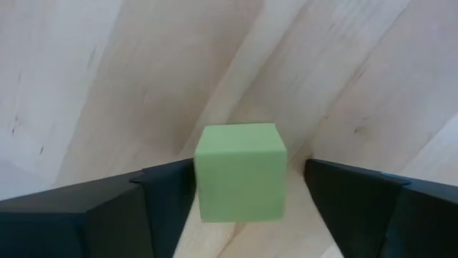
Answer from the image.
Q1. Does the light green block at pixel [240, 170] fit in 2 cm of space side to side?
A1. no

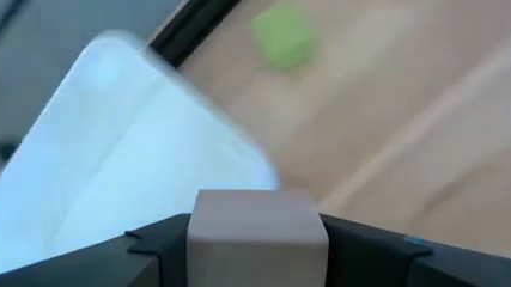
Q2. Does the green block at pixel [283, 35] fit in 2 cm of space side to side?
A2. no

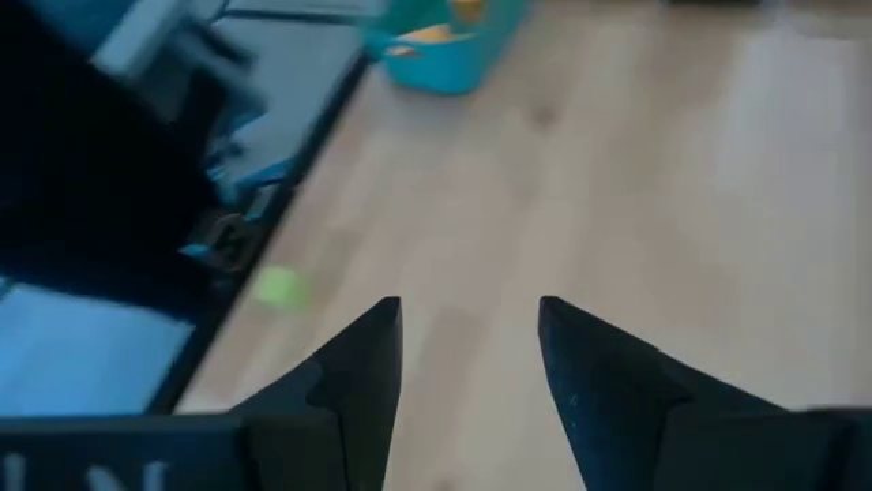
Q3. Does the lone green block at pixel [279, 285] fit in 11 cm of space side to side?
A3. yes

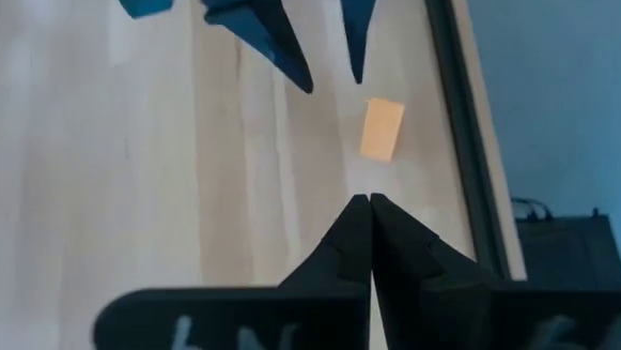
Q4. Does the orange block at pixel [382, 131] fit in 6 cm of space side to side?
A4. yes

